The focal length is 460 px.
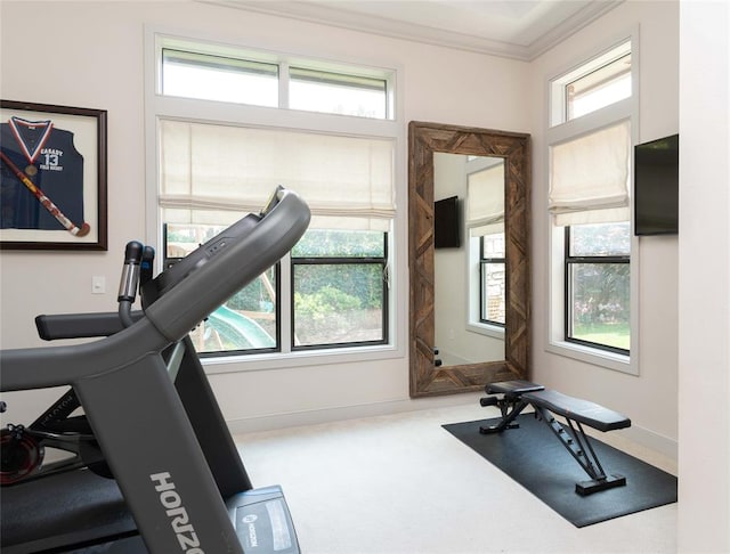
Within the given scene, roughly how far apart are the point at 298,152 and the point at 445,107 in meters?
1.35

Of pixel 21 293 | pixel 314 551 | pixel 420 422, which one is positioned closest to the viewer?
pixel 314 551

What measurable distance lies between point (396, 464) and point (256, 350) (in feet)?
4.59

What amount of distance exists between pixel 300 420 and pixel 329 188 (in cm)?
181

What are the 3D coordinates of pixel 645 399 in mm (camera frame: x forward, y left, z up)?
(3133, -1914, -838)

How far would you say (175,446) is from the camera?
1.06 m

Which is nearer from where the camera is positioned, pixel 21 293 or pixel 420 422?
pixel 21 293

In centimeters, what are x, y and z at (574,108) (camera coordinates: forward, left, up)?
(394, -180, 145)

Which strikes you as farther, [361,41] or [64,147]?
[361,41]

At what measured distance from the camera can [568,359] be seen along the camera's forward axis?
3.80m

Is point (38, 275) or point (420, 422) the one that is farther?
point (420, 422)

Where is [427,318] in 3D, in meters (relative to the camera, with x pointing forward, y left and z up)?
(3.86, -0.52, -0.35)

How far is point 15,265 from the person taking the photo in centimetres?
288

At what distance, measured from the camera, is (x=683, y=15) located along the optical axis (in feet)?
4.22

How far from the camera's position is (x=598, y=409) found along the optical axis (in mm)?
2670

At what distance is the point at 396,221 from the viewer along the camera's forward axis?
12.4ft

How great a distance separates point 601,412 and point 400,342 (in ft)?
5.29

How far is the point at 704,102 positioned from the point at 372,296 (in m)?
2.84

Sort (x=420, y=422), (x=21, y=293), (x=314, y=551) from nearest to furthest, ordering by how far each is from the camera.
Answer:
(x=314, y=551) → (x=21, y=293) → (x=420, y=422)

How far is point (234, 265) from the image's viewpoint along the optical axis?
1.03 metres

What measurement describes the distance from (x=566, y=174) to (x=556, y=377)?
1.72m

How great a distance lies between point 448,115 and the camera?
12.8 feet

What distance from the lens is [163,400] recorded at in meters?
1.05
